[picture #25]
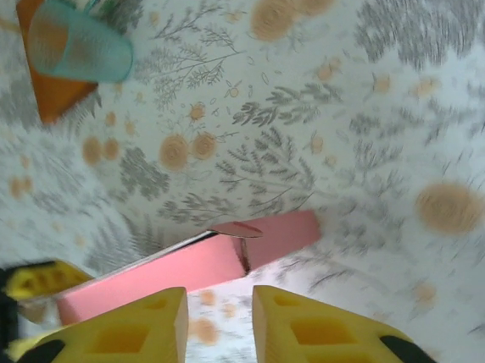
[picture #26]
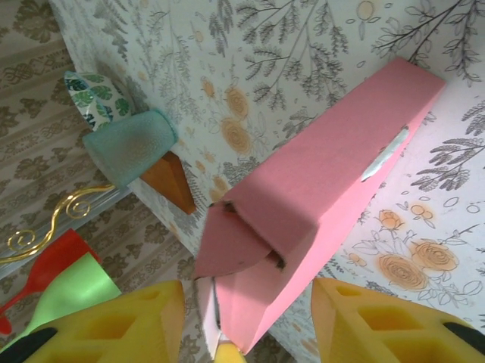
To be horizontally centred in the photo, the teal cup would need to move right.
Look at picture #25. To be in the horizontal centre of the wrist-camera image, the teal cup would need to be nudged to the right.
